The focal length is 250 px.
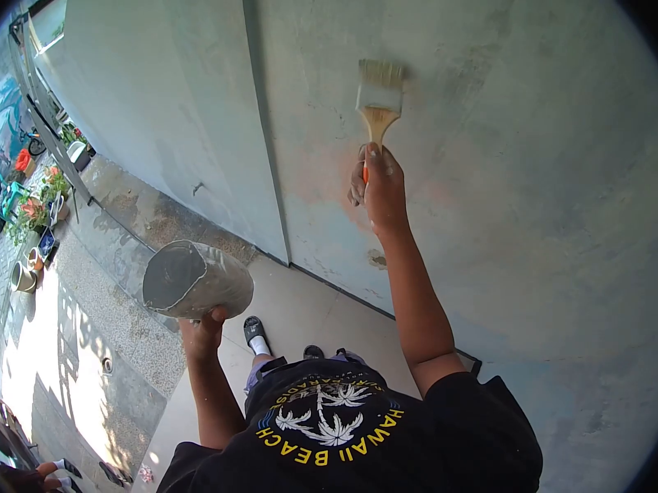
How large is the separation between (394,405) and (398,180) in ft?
0.94

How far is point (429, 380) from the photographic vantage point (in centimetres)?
30.9

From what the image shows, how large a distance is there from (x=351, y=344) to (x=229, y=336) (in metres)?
0.72

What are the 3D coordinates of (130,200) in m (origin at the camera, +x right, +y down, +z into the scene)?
(-1.686, -0.406, 1.639)

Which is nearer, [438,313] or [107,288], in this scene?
[438,313]

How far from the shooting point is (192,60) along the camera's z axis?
0.42 m

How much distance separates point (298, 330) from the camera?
1.39 m

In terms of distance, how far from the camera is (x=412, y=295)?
0.36 m

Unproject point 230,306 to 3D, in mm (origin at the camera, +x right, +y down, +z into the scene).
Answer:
(-109, 67, 262)

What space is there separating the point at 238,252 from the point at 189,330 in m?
1.37

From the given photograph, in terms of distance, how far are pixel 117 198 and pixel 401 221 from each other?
7.981 feet

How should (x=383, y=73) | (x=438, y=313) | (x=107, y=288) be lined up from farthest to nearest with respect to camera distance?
(x=107, y=288) → (x=438, y=313) → (x=383, y=73)

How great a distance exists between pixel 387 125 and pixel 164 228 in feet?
6.03

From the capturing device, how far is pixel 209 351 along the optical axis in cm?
27.8

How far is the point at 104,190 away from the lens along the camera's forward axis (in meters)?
1.70

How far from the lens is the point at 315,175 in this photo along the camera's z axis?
655 millimetres

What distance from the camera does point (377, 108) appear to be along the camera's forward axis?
1.007 ft

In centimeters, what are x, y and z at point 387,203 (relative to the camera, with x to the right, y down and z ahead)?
(7.4, -5.5, 31.4)

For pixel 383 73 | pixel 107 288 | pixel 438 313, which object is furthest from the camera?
pixel 107 288

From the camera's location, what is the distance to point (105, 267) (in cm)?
139.1

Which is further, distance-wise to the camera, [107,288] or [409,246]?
[107,288]

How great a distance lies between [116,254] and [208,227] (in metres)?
0.85
